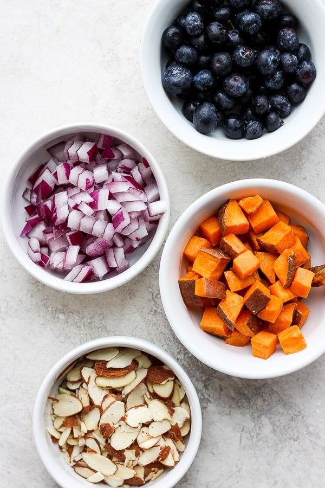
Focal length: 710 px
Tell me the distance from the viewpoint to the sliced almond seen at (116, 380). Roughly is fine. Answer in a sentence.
The range from the camera to the sliced almond seen at (116, 380) is 39 cm.
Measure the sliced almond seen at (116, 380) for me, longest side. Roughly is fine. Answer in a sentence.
Based on the photo, the length of the sliced almond seen at (116, 380) is estimated at 2 cm.
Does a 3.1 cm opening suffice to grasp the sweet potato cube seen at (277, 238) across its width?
Yep
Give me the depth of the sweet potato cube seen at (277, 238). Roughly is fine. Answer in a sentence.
In this image, the depth of the sweet potato cube seen at (277, 238) is roughly 36 cm.
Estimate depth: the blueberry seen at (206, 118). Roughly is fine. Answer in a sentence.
The distance between the camera and the blueberry seen at (206, 118) comes out to 37 cm.
